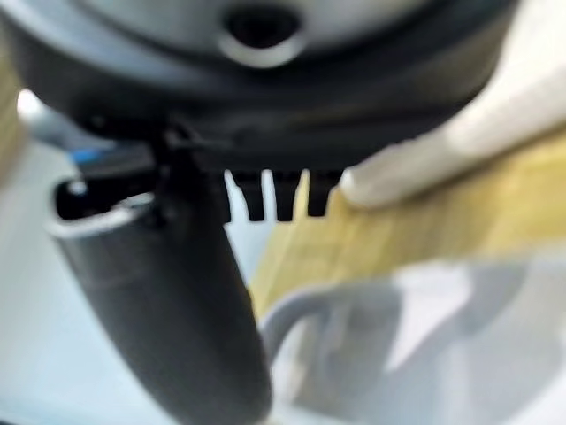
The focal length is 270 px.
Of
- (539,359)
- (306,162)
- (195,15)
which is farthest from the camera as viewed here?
(539,359)

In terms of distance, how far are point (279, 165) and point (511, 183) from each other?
13.2 centimetres

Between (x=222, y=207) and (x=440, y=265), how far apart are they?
0.13 meters

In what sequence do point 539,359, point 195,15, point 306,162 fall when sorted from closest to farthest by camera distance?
point 195,15, point 306,162, point 539,359

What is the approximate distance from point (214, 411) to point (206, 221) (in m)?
0.06

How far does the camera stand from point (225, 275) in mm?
71

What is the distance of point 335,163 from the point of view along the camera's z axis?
0.06 m

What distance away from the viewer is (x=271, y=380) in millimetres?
96

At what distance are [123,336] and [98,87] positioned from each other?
55 millimetres

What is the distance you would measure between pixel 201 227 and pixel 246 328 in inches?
1.41

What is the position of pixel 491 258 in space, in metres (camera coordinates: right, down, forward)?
(0.097, 0.017, 0.121)

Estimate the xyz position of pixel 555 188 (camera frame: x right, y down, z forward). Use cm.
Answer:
(11.8, -1.4, 11.1)

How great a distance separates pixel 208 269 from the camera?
0.217 ft

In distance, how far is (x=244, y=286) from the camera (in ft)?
0.27

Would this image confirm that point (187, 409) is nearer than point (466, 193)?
Yes

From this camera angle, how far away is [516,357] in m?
0.10

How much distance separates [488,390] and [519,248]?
0.204ft

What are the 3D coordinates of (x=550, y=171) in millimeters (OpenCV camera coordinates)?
(120, -22, 115)

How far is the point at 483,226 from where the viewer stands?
0.14 meters

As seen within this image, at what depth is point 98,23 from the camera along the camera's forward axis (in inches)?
1.56

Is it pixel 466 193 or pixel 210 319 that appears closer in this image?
pixel 210 319

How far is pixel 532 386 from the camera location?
93 millimetres

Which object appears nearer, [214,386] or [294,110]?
[294,110]
